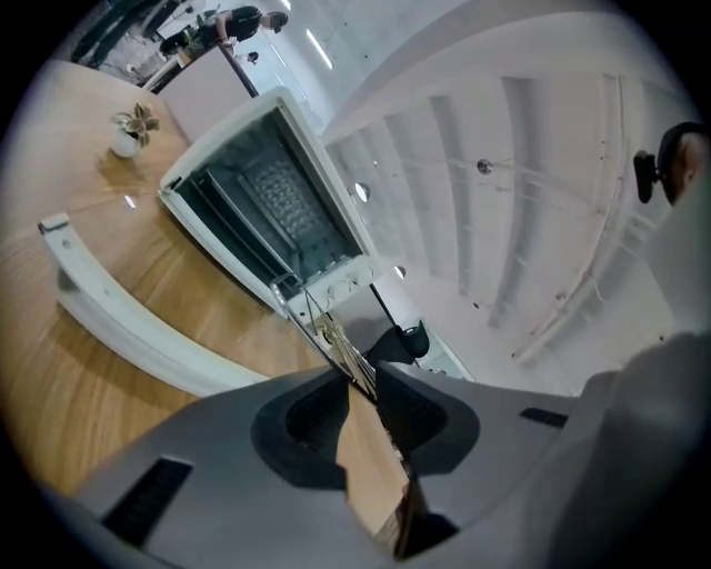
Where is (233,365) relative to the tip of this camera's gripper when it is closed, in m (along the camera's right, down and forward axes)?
(-0.136, 0.033, 0.028)

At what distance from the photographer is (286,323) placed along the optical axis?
1.228 feet

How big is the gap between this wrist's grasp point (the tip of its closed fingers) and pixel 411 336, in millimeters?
941

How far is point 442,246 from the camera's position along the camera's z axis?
4.37 metres

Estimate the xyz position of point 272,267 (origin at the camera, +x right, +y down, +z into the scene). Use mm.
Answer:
(-198, -33, 359)

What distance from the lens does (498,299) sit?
335.6 cm

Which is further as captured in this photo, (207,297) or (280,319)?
(280,319)

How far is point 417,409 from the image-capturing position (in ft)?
0.20

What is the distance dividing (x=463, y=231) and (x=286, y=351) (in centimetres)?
413.8

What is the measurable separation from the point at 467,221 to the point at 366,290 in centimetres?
344.6

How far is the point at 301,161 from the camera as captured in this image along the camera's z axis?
26.0cm

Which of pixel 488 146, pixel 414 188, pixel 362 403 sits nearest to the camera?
pixel 362 403

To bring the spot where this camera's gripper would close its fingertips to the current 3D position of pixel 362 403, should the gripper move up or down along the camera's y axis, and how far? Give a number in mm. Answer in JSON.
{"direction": "down", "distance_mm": 338}

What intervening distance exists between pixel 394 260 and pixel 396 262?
99 millimetres

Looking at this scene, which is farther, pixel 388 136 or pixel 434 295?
pixel 434 295

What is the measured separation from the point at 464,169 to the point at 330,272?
340.9cm

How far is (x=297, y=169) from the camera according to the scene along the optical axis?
407 mm

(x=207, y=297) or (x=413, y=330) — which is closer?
(x=207, y=297)

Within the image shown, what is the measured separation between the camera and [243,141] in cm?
21.0

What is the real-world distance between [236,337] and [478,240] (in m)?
4.11

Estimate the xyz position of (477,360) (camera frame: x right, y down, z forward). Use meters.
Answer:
(3.306, 2.222, 3.862)

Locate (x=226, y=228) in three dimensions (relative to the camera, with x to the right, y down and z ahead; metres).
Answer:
(-0.266, -0.106, 0.275)

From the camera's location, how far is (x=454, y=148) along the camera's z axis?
2.21 meters

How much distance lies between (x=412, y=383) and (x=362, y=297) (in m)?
0.82

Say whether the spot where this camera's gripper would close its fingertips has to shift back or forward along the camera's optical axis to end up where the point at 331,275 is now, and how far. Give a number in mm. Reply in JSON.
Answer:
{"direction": "forward", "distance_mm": 246}

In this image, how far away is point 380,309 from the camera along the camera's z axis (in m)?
1.00

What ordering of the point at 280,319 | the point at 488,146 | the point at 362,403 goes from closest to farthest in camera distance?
the point at 280,319 → the point at 362,403 → the point at 488,146
